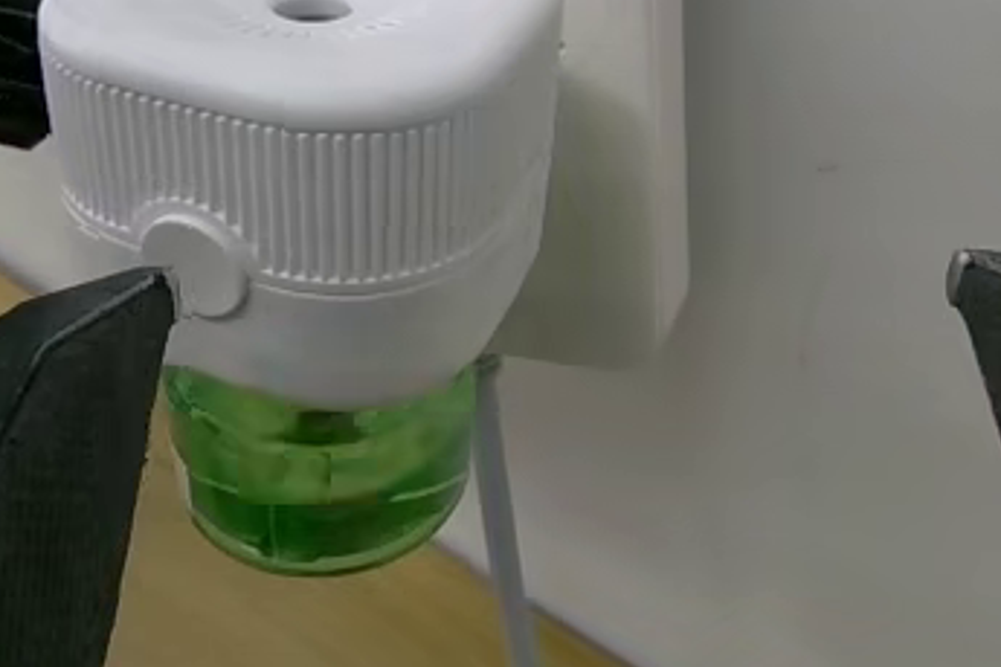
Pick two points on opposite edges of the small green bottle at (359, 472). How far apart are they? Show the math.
True span ~ 4.3 cm
Opposite edges: (185, 474), (469, 472)
Span in the image = sqrt((469 - 185)**2 + (474 - 472)**2) = 284 px
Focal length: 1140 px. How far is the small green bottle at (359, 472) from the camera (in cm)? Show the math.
Distance = focal length * true span / span in the image = 1140 * 4.3 / 284 = 17.3 cm
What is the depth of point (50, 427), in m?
0.07
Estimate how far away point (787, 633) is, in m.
0.30
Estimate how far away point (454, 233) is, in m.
0.13
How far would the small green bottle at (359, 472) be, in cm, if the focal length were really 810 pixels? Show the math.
Distance = focal length * true span / span in the image = 810 * 4.3 / 284 = 12.3 cm
